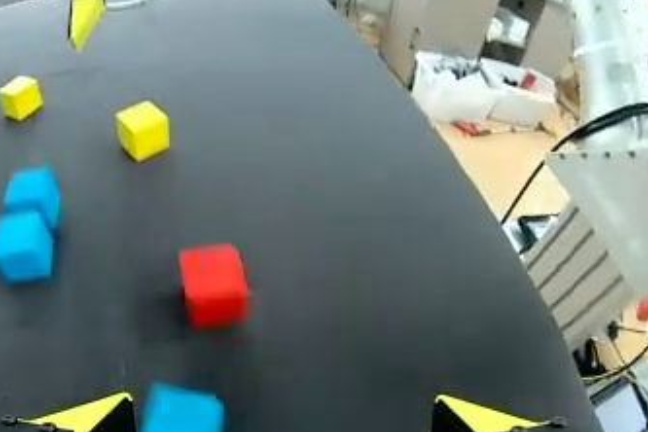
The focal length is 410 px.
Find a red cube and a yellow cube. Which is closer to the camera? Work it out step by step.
Red cube: pixel (213, 273), depth ~ 20.9 cm
Yellow cube: pixel (143, 131), depth ~ 28.1 cm
Compare the depths: 20.9 < 28.1
Closer to the camera: red cube
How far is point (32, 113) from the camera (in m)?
0.33
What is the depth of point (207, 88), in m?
0.37
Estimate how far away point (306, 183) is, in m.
0.30
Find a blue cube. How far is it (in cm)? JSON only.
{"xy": [181, 427], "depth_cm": 16.0}
